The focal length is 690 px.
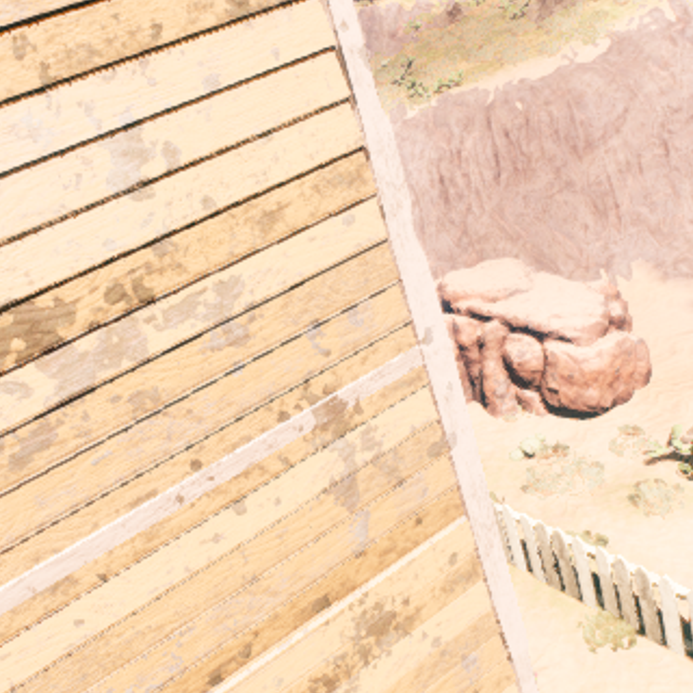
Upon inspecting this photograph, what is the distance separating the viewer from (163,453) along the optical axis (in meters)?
2.85

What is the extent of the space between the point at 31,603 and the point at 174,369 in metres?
1.12

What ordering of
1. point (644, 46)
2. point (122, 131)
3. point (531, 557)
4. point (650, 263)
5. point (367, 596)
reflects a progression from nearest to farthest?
point (122, 131) < point (367, 596) < point (531, 557) < point (650, 263) < point (644, 46)

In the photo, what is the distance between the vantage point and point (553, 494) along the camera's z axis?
10177 millimetres

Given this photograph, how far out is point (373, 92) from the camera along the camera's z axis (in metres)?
3.15

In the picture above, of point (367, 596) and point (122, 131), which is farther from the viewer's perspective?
point (367, 596)

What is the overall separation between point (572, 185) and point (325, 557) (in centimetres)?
1495

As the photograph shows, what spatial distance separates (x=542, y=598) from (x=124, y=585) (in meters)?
6.80

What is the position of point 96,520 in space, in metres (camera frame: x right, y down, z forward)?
(-1.05, 0.73, 2.74)

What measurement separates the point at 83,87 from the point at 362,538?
7.96 feet

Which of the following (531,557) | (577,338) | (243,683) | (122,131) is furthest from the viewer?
(577,338)

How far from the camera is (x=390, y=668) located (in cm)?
379

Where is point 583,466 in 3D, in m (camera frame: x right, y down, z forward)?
(3.39, 1.80, 10.59)

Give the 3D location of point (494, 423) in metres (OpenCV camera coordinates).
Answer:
(2.50, 1.38, 12.46)

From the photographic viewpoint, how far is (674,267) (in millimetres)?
15553

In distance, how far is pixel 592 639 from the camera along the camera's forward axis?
766 centimetres

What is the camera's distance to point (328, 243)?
124 inches

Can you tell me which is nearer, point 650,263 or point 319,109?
point 319,109

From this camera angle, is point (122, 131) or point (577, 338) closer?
point (122, 131)

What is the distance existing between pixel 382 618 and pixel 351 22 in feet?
9.56

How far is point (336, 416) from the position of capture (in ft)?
10.9

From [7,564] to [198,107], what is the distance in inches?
77.4

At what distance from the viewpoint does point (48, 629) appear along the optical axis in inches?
106
